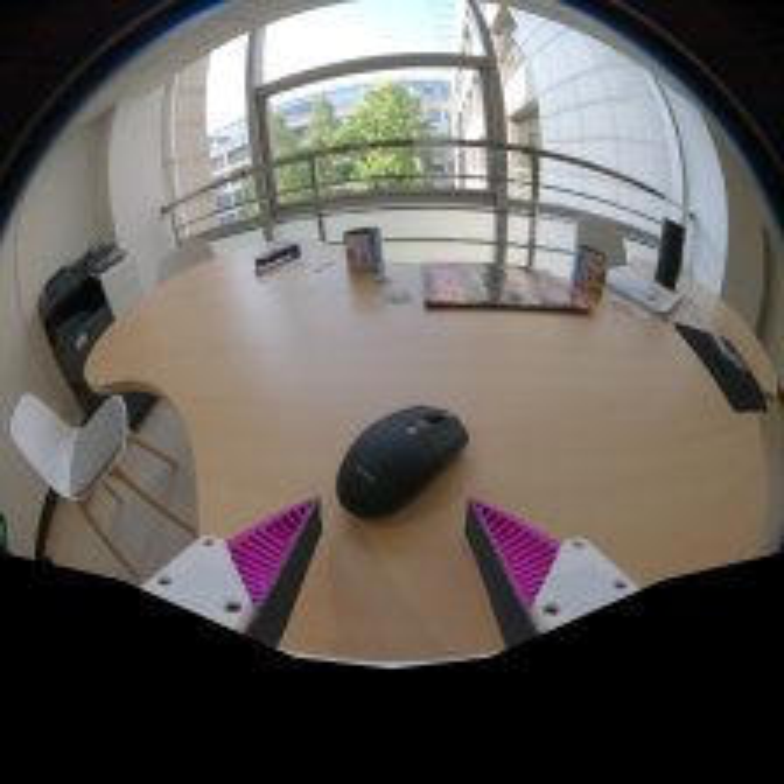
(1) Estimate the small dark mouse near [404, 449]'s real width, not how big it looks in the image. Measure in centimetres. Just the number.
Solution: 5.4
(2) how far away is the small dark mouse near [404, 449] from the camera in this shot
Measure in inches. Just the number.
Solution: 8.0
